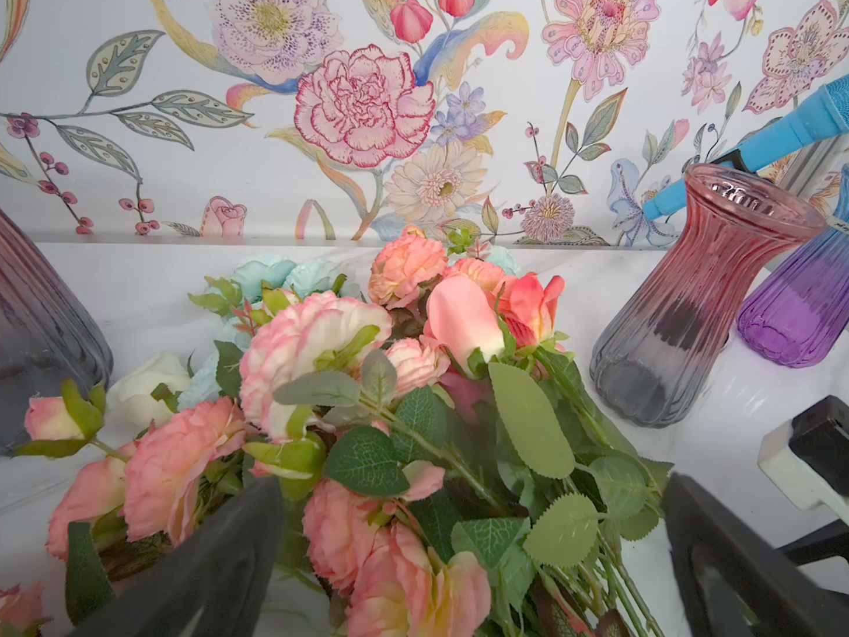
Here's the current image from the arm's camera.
If the gripper were to line up with the vase at pixel (10, 336), would it shift left or right?
Answer: left
Is the coral rose at pixel (201, 436) within a radius of 10 centimetres around the gripper fingertips? Return a boolean.
Answer: false
how far do I still have to push forward to be even with the vase at pixel (10, 336)
(Unit: centimeters) A rough figure will do.
Answer: 13
